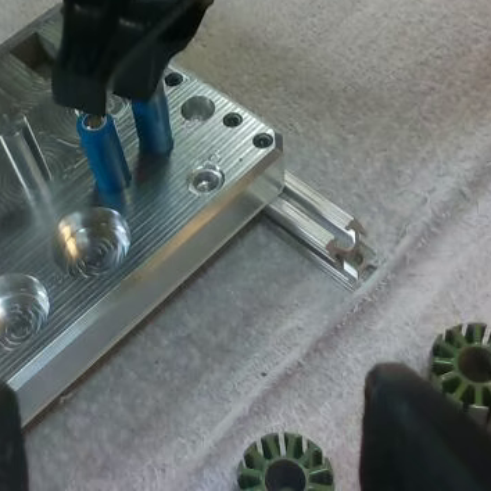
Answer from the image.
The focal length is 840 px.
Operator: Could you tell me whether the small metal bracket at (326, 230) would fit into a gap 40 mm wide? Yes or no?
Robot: yes
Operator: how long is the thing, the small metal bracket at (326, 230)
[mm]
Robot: approximately 63 mm
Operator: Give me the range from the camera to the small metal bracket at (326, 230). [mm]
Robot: approximately 430 mm
